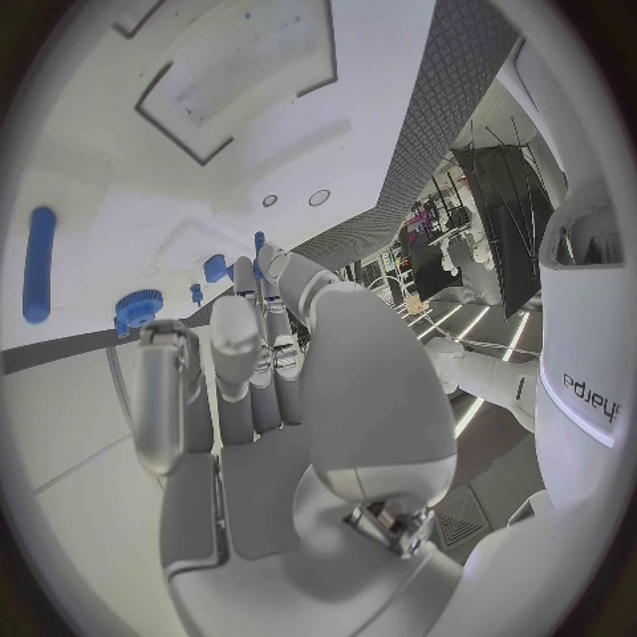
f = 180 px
camera-nearest of the point at (279, 183) and the point at (255, 142): The point at (255, 142)
depth reading for the point at (202, 185): 9 cm
range offset the point at (285, 175) behind the point at (360, 121): 3 cm
viewer distance to the point at (347, 205): 20 cm
the point at (154, 256) distance from lens: 12 cm
